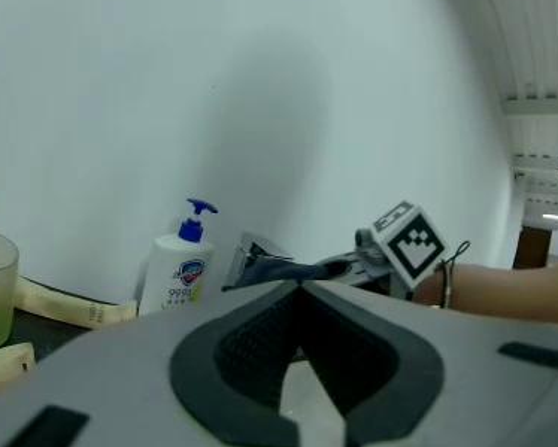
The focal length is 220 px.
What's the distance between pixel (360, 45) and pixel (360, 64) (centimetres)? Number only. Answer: 5.7
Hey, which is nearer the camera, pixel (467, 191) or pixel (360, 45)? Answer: pixel (360, 45)
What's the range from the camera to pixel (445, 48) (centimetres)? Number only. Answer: 64.4
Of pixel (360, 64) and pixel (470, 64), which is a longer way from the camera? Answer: pixel (470, 64)
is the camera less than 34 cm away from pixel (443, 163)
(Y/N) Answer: N
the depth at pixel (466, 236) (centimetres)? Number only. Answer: 111.6
